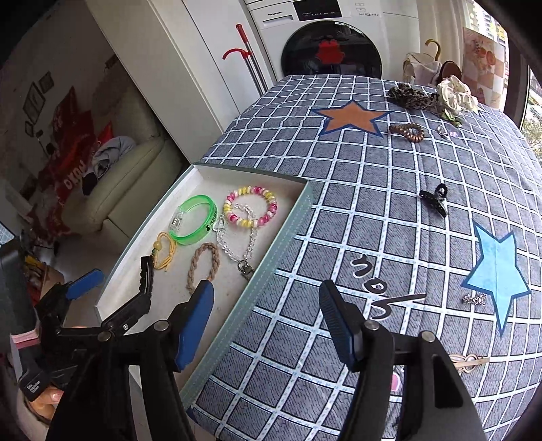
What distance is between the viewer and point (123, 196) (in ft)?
2.636

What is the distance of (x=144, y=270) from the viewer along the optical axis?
0.252 m

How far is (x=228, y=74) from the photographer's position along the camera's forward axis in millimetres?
838

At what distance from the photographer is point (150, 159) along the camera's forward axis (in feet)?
3.049

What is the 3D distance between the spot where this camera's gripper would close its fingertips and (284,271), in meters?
0.078

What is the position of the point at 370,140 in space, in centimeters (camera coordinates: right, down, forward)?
(16.0, -13.8, 26.6)

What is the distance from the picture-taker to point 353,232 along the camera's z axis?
0.202 meters

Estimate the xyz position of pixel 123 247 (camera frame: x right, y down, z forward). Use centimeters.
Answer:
(-70.8, 8.0, 86.8)

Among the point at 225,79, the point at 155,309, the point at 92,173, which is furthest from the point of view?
the point at 225,79

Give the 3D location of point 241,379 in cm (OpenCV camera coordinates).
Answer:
(-2.2, 13.7, 15.8)

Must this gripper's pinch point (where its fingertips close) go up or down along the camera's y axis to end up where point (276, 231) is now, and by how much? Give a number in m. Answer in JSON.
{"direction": "up", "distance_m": 0.036}

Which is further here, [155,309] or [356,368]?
[155,309]

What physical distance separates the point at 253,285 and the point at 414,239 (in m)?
0.168

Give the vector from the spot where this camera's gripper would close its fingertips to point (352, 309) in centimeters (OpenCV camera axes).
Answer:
(3.8, -0.2, -4.7)

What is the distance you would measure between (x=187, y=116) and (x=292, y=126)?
0.660 m

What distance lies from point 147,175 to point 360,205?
1.061 metres

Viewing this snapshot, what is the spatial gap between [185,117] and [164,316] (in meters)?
0.857

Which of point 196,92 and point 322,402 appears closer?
point 322,402

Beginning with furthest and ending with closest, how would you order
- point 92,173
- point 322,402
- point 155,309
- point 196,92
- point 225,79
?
point 225,79
point 92,173
point 196,92
point 155,309
point 322,402

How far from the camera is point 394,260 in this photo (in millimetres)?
172

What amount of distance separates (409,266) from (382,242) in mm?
38

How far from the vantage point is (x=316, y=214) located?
0.229 meters

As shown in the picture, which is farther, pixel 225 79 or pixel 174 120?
pixel 225 79

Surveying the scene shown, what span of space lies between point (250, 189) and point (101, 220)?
82.6 centimetres

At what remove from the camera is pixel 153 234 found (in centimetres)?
29.5

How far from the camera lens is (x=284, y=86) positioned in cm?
48.6

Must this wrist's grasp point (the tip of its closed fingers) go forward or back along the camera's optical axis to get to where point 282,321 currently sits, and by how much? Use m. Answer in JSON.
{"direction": "forward", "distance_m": 0.050}
